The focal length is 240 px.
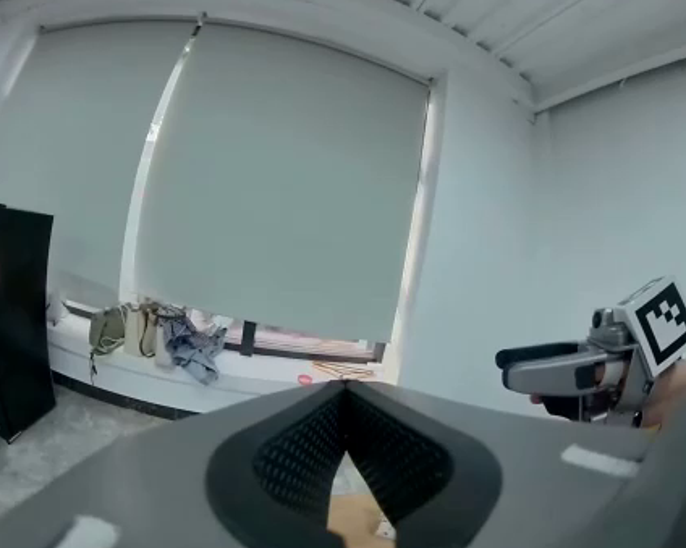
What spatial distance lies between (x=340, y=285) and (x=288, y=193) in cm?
65.0

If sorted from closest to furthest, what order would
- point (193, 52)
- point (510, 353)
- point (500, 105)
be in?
point (510, 353) < point (193, 52) < point (500, 105)

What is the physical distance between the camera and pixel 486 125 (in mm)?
1498

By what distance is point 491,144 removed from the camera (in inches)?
59.92

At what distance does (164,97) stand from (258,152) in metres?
0.78

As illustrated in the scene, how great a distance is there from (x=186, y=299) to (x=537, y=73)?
3.18 m

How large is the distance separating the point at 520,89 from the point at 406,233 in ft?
5.38

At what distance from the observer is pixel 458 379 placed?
1.61 meters

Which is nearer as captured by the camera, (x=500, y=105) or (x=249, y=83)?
(x=249, y=83)

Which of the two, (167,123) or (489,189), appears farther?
(489,189)

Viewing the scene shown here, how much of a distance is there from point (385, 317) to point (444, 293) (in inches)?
16.36

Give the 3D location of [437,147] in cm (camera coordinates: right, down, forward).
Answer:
(63.5, -83.8, 144.7)

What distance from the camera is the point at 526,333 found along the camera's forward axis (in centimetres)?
169.2

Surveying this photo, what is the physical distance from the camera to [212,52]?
115.1 cm

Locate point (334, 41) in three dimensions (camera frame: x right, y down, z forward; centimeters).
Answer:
(-6.3, -166.0, 131.5)

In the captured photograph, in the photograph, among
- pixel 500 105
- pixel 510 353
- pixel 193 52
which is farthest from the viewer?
pixel 500 105

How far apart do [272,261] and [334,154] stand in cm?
76.8

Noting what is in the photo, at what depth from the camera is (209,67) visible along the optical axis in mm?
1166

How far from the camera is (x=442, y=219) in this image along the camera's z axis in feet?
4.78

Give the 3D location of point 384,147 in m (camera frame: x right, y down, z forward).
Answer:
(0.277, -0.843, 1.497)

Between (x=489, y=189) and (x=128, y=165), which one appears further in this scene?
(x=489, y=189)

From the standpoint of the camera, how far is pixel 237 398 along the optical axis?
124.7 cm

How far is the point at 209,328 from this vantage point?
4.473 feet
